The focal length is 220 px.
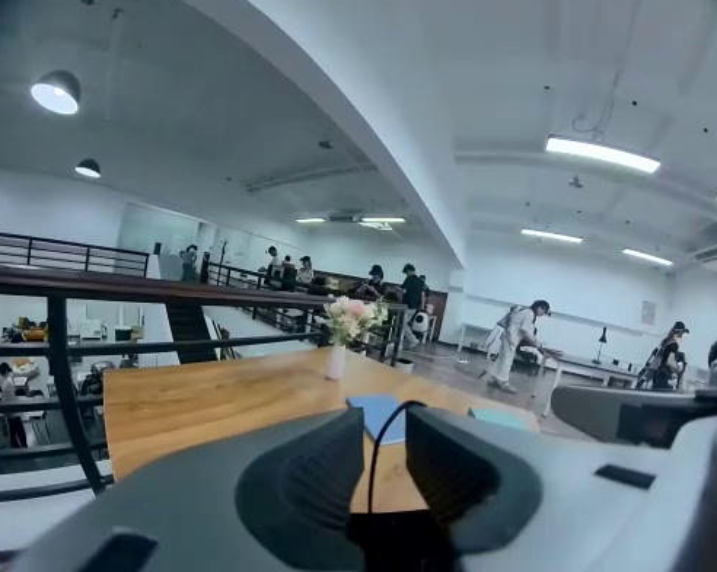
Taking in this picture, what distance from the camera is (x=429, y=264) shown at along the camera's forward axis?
5.235 metres

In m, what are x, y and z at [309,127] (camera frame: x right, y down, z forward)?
(-0.724, -2.254, 2.771)

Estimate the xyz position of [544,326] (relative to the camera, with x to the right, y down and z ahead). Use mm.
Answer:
(4120, 857, 3844)

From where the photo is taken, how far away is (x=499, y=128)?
6.940ft

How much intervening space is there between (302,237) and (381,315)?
5.303 m

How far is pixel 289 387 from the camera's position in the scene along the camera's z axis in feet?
1.944

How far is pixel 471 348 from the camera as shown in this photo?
467.0 centimetres

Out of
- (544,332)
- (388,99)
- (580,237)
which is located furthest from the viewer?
(544,332)

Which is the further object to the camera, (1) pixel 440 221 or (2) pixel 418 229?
(2) pixel 418 229

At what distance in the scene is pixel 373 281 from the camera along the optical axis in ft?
11.869

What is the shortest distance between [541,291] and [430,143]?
13.643 ft

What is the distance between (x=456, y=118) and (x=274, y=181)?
12.509 ft

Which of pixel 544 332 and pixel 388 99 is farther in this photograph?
pixel 544 332

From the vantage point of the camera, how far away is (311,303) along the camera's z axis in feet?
3.852

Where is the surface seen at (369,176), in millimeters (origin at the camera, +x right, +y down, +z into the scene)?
(174, -2012, 3837)

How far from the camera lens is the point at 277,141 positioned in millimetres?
3211

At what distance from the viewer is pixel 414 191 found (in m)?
2.010

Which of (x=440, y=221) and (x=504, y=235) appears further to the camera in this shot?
(x=504, y=235)

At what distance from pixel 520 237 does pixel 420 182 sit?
3935 mm

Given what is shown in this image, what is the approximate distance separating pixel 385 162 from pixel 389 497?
6.289 feet

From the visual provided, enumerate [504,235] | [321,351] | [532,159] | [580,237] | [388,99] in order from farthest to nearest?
[504,235]
[580,237]
[532,159]
[388,99]
[321,351]

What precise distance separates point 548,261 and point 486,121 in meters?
3.670

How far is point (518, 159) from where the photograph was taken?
7.667ft
